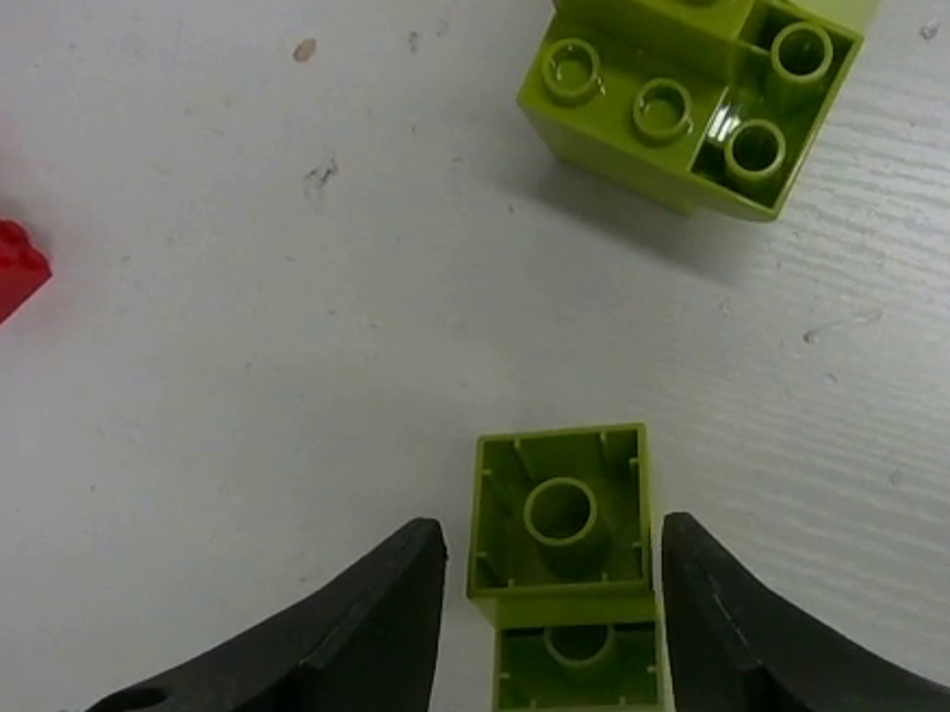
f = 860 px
Along the gripper's pointing direction, how far is the fingertip plane from the yellow-green lego at column 699, row 46, in millimetres? Leave out the unit.
40
How far do I shift left or right to line up with the yellow-green lego at column 699, row 46, in millimetres? Leave out the unit. Count right as positive.
+23
